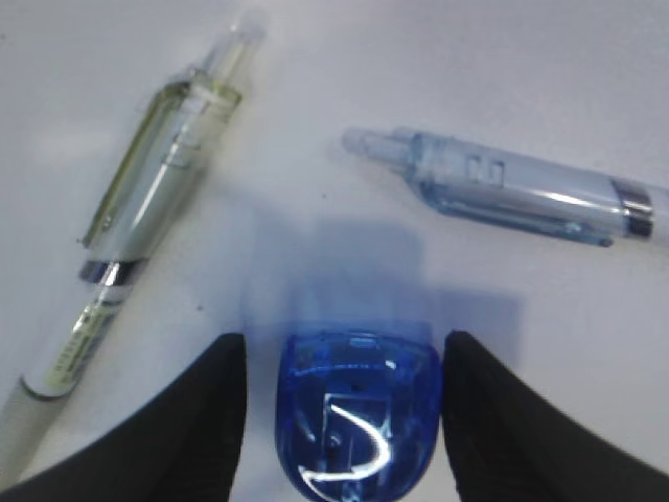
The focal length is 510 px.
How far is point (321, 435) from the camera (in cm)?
11.1
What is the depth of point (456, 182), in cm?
10.7
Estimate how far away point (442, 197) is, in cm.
11.0
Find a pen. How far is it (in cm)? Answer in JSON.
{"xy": [189, 114], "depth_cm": 10.4}
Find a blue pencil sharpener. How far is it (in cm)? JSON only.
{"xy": [359, 394], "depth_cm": 11.1}
